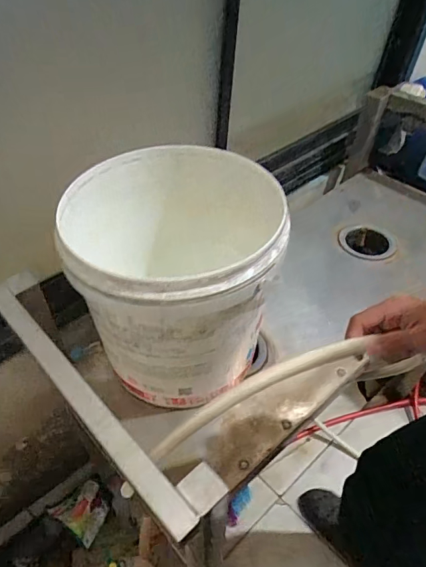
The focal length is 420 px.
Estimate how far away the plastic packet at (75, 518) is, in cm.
124.3
